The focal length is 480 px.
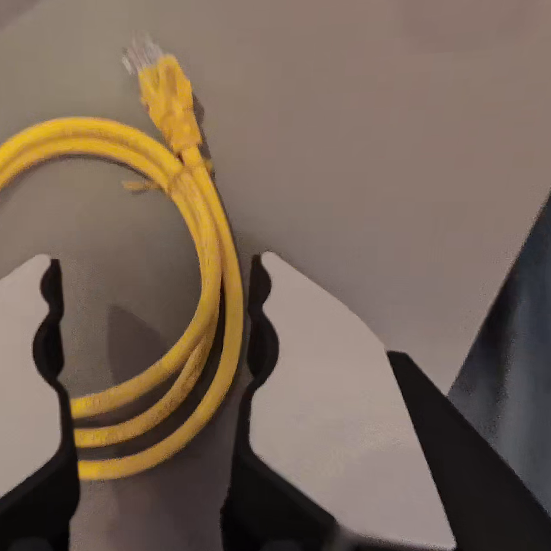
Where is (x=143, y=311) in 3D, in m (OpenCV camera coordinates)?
(-0.048, 0.013, 0.162)

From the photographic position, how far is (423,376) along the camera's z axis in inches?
3.68

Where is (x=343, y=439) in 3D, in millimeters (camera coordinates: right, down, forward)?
(9, 26, 77)

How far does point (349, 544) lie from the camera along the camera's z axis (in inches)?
2.50

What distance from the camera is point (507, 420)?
23.4 cm

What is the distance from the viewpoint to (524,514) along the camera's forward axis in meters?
0.072

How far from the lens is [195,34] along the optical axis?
16.6cm

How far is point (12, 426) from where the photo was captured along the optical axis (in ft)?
0.219

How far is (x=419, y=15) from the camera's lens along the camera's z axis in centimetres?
16.4

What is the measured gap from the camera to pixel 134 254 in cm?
16.3

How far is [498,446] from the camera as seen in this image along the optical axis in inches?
9.17

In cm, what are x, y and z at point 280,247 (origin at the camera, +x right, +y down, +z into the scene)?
(-0.1, -0.9, 16.2)

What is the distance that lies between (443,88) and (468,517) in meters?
0.130
